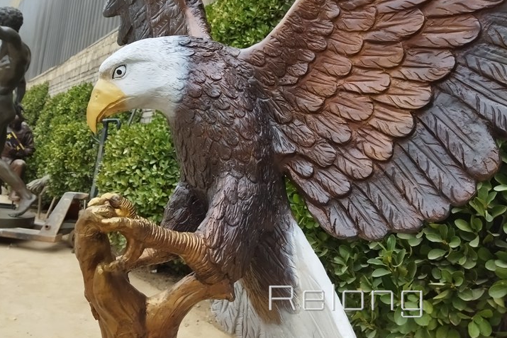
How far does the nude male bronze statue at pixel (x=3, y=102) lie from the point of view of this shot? 4.38 m
